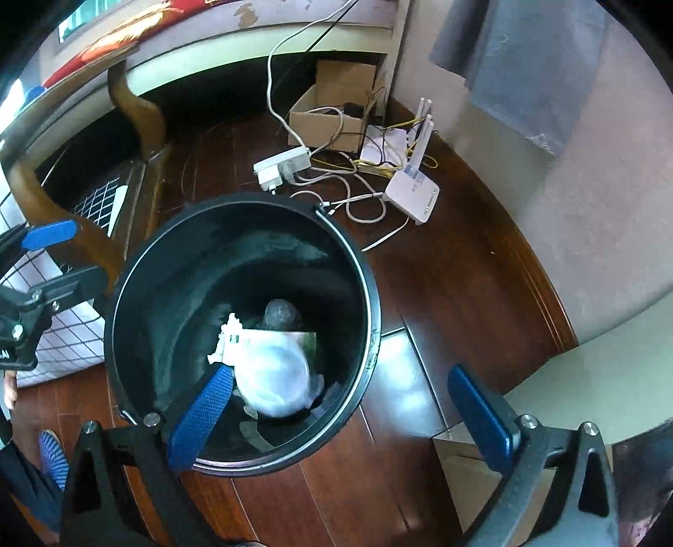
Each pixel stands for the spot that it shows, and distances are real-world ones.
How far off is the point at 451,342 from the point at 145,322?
0.47m

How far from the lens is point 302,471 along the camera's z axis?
32.5 centimetres

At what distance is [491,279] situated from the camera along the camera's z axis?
497 millimetres

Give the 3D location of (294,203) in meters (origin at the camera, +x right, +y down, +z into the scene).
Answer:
(-0.041, -0.080, 0.226)

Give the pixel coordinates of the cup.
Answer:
[274, 375]

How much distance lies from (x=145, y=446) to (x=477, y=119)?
0.73 m

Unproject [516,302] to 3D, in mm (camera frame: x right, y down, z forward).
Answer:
(392, 27, 475)

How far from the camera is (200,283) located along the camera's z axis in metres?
0.28

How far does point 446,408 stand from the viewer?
15.05 inches

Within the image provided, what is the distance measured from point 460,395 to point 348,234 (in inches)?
6.11

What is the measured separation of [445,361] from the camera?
419mm

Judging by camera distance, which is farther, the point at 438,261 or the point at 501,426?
the point at 438,261

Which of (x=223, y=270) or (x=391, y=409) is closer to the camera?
(x=223, y=270)

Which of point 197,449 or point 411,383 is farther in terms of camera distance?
point 411,383

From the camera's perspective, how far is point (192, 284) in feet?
0.91

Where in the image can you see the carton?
[309,339]

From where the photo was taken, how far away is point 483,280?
1.621ft

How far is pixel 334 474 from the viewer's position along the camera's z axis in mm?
327

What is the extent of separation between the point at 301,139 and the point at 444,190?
15.67 inches
